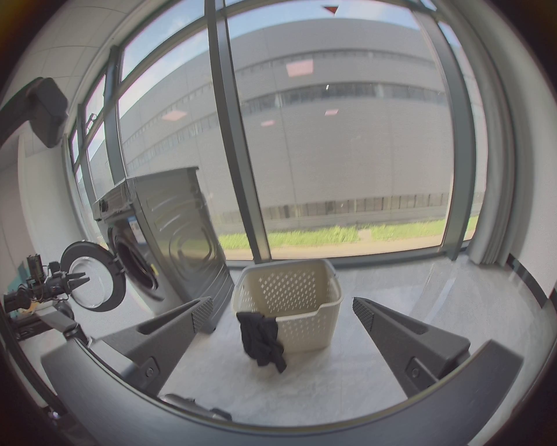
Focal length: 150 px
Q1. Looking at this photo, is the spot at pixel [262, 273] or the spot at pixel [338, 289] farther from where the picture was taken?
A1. the spot at pixel [262, 273]

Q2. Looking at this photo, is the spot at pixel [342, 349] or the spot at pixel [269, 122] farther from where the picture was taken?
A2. the spot at pixel [269, 122]

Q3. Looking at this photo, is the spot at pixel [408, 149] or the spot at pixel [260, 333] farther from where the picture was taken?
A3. the spot at pixel [408, 149]

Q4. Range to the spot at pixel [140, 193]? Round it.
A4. about 41 centimeters

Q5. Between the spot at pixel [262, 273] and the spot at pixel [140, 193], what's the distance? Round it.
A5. about 59 centimeters

